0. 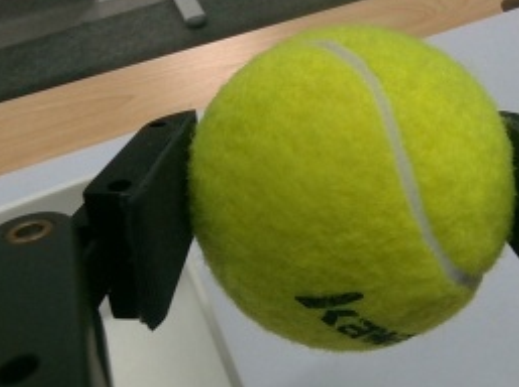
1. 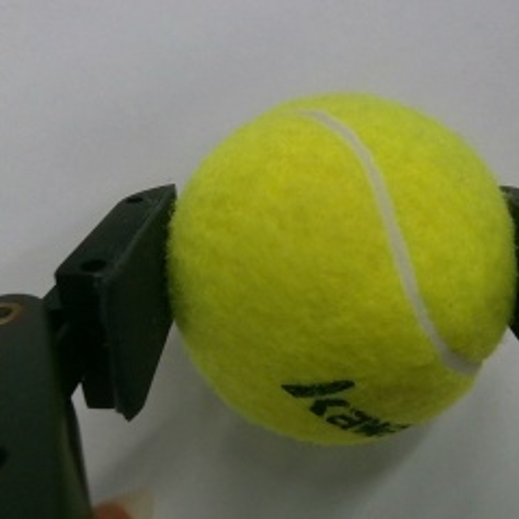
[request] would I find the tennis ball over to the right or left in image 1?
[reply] right
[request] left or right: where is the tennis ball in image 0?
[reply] right
